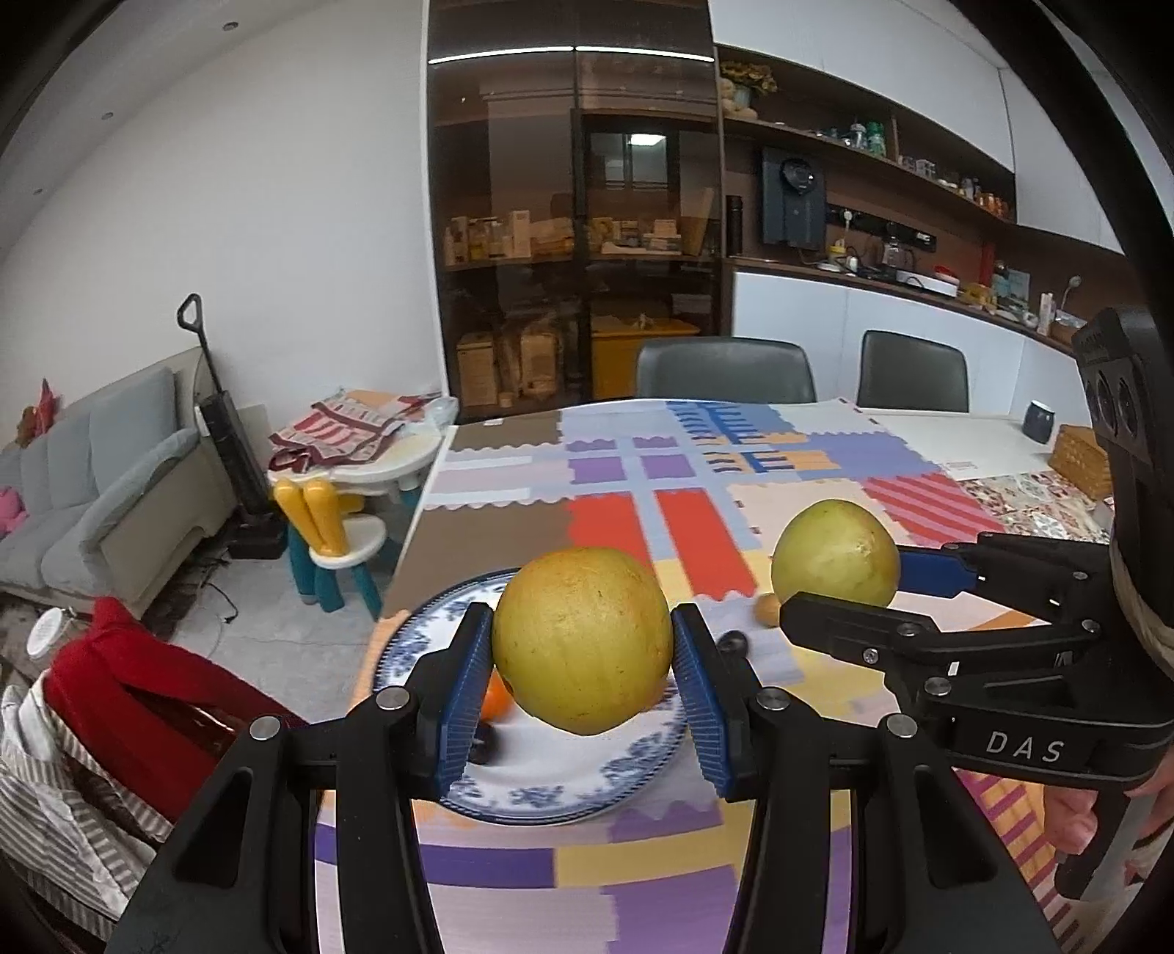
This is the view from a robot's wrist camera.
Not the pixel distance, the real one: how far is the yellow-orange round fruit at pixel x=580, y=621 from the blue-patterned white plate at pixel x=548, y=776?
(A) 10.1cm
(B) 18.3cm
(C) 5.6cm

B

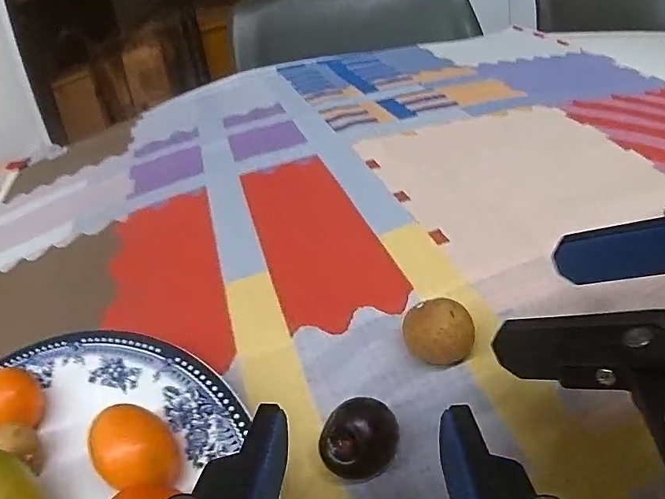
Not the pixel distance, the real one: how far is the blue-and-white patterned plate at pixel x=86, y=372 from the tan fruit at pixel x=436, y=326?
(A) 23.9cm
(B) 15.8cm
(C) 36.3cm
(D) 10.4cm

B

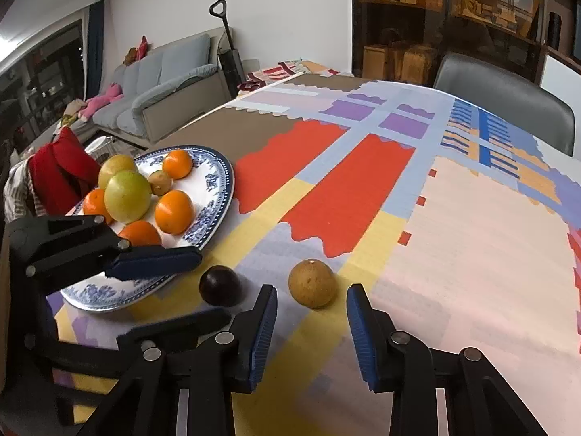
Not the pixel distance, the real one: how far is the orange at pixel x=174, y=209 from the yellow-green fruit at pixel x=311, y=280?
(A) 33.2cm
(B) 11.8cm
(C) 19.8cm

B

